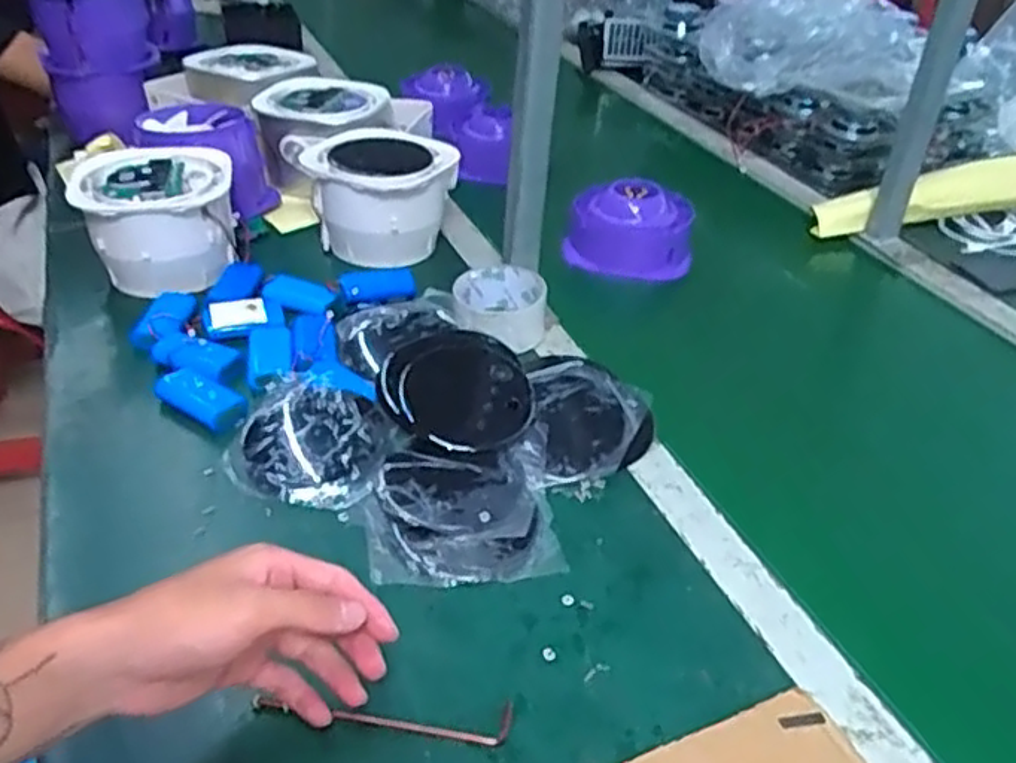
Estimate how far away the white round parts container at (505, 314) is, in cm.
77.2
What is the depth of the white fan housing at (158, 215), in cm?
79.9
